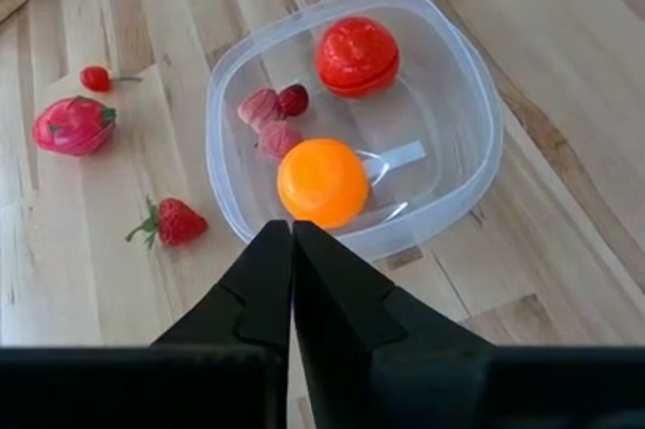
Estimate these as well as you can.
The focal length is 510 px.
The red tomato @ <356, 52>, left or right of the fingertips, and how much, in inches? No need to be exact.
Answer: 2 in right.
The orange ball @ <322, 180>, left or right of the fingertips, and how much, in inches? No need to be exact.
Answer: 1 in right.
So how far away from us is the red tomato @ <356, 52> in this picture, in inches? No need to be exact.
Answer: 12 in.
